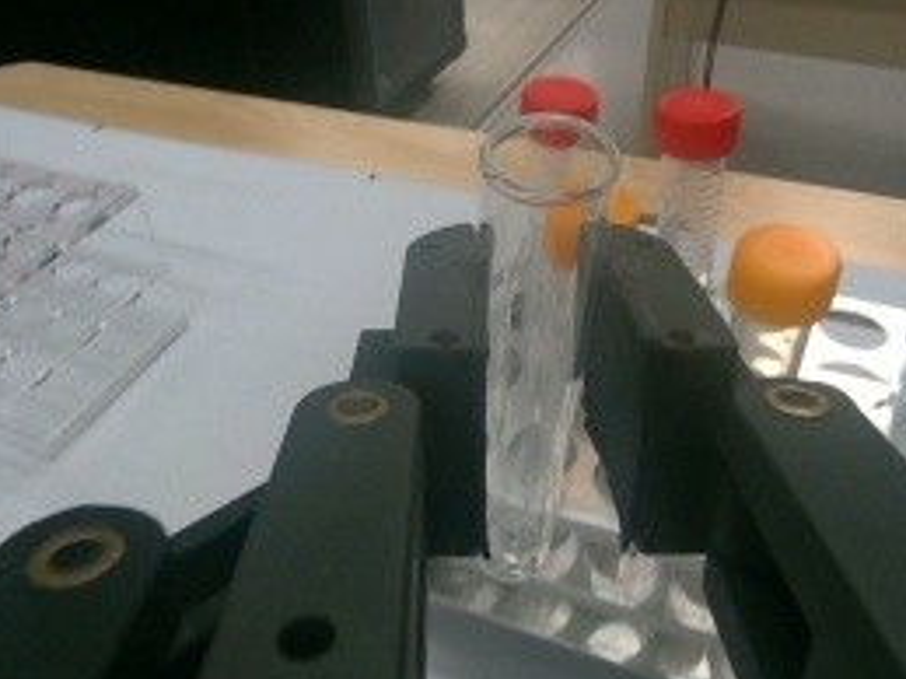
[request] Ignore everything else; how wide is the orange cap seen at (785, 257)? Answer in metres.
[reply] about 0.020 m
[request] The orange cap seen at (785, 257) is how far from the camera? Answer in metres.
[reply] about 0.151 m
